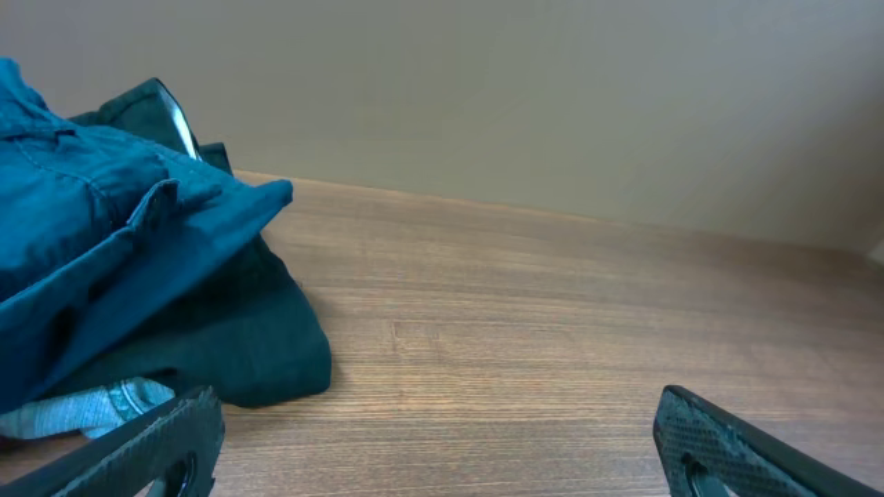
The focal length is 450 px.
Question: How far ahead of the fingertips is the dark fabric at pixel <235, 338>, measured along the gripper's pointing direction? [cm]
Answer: 14.5

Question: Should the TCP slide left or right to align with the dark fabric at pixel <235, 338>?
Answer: left

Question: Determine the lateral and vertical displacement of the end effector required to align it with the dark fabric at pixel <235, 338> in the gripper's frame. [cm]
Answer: left by 12.4, then down by 9.3

